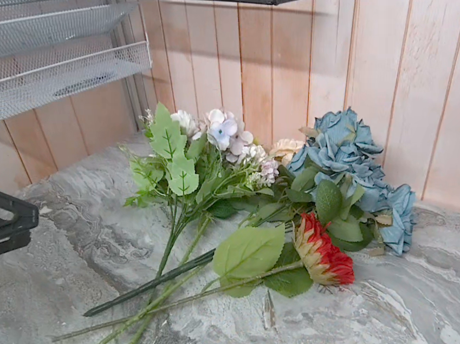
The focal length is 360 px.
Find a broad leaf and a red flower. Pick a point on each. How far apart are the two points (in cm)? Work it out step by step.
Broad leaf: pixel (249, 253), depth ≈ 40.2 cm
Red flower: pixel (329, 264), depth ≈ 37.6 cm
Gap across the image ≈ 8.4 cm
Depth gap = 40.2 − 37.6 = 2.6 cm
Total distance = √(gap across the image² + depth gap²) = √(8.4² + 2.6²) = 8.8 cm
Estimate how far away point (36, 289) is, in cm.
43.6
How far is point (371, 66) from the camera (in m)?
0.536
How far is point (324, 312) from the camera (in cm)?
38.8
